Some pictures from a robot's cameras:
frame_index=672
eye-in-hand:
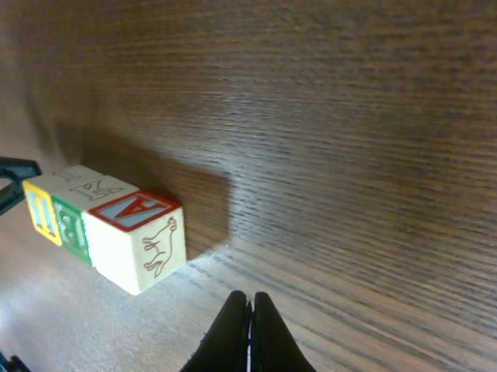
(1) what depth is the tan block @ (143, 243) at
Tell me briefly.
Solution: The depth is 13.5cm.
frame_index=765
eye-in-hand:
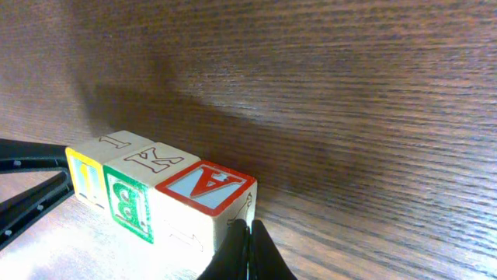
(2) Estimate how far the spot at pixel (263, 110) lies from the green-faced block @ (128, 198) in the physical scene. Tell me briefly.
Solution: 6.6cm or so.
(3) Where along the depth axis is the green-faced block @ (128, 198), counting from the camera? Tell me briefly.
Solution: Estimated at 10.3cm.
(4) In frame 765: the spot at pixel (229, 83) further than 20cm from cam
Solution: No.
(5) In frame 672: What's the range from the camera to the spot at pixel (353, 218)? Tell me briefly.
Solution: I'd estimate 10.2cm.
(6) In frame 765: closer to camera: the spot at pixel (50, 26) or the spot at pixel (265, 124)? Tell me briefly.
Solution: the spot at pixel (265, 124)
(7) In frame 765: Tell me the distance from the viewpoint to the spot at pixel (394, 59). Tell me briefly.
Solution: 6.9cm from the camera.
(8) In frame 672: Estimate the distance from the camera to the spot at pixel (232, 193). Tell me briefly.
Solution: Around 12.9cm.
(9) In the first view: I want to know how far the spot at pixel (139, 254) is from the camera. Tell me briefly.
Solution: Estimated at 13.4cm.
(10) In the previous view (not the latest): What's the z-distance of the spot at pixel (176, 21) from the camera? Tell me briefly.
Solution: Somewhere near 11.9cm.
